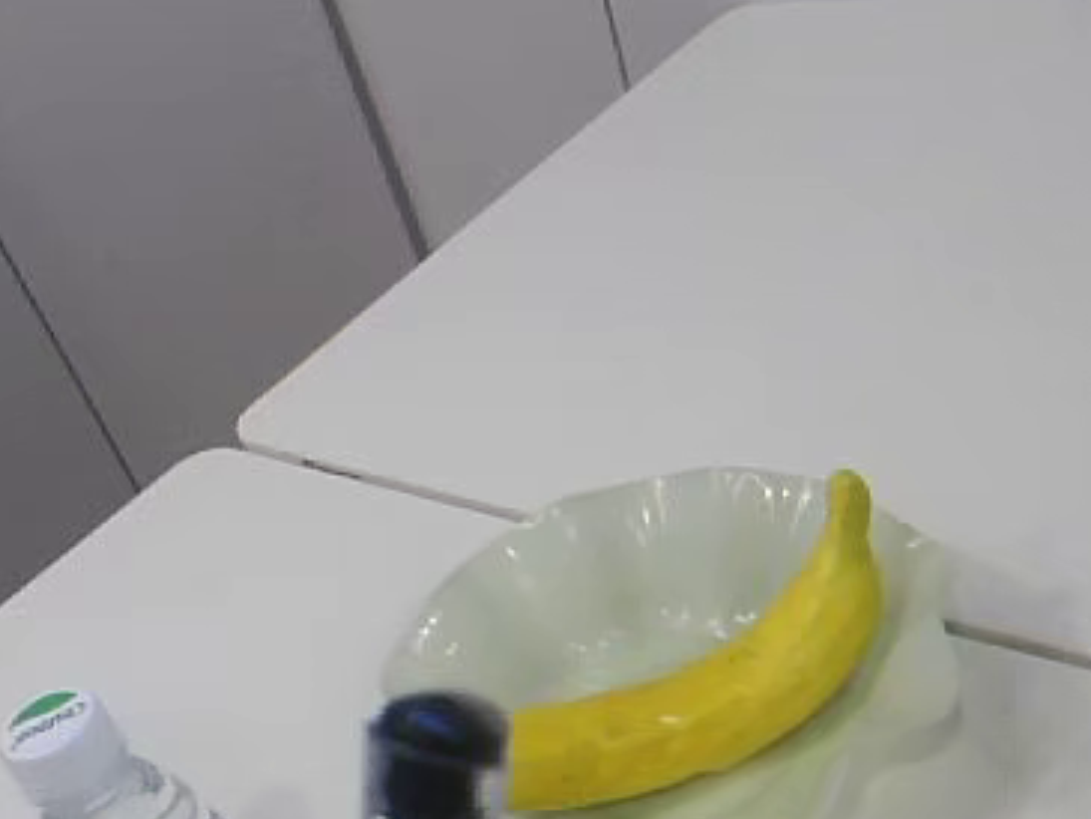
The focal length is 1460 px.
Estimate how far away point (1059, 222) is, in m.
0.795
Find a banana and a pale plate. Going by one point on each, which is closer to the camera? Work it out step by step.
Banana: at (641, 739), depth ≈ 54.8 cm
Pale plate: at (620, 584), depth ≈ 63.8 cm
Depths: 54.8 < 63.8
Closer: banana
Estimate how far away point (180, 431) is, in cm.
160.0
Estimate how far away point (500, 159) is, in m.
1.526
